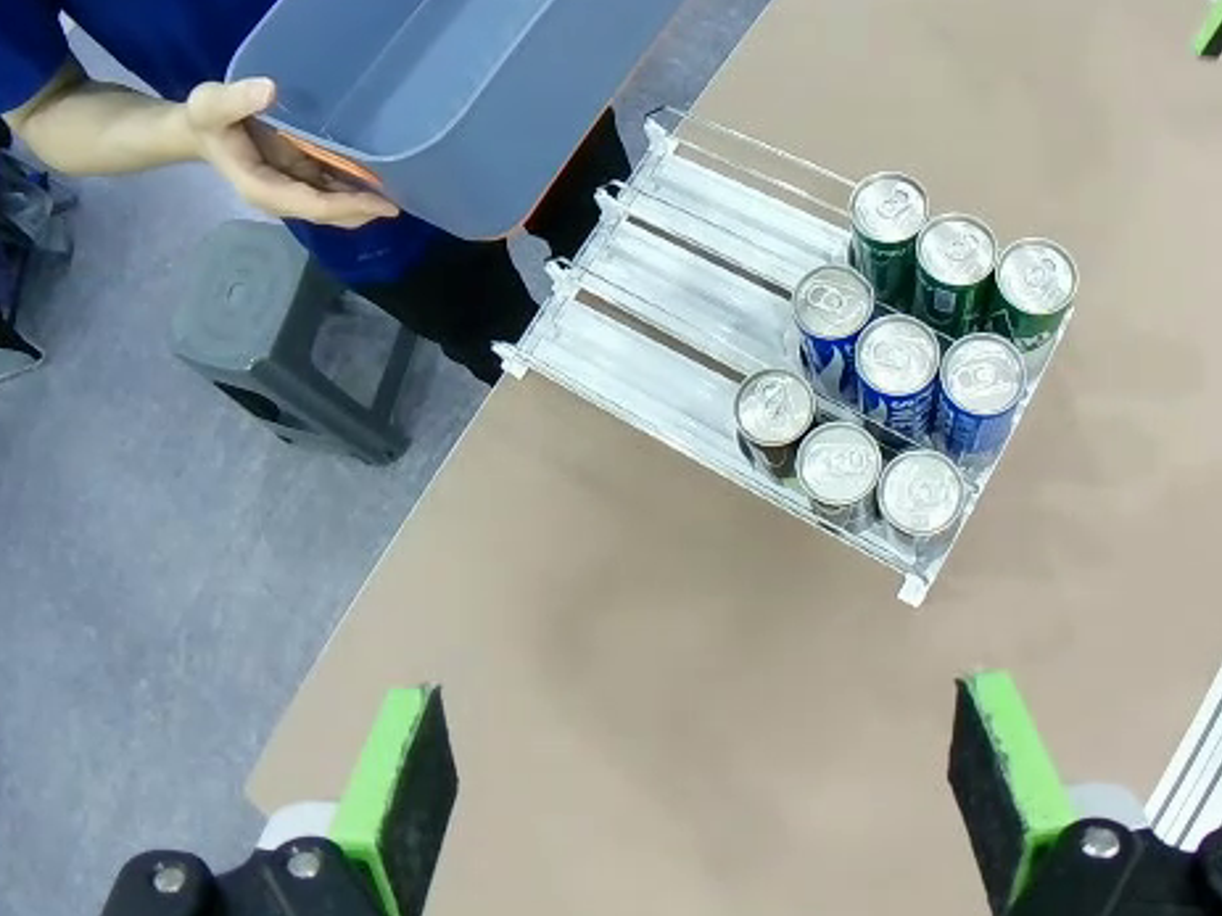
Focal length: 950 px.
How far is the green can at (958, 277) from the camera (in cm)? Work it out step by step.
True span ≈ 4.6 cm
Endpoints: (918, 275), (991, 279)
Span in pixels = sqrt((991 - 918)^2 + (279 - 275)^2) = 73 px
Depth = focal length * true span / span in pixels = 950 * 4.6 / 73 = 59.9 cm
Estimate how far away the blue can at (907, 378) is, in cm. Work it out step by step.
True span ≈ 4.6 cm
Endpoints: (859, 378), (935, 378)
Span in pixels = 935 - 859 = 76 px
Depth = focal length * true span / span in pixels = 950 * 4.6 / 76 = 57.5 cm
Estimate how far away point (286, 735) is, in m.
0.71
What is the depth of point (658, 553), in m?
0.70
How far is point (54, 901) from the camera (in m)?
1.56
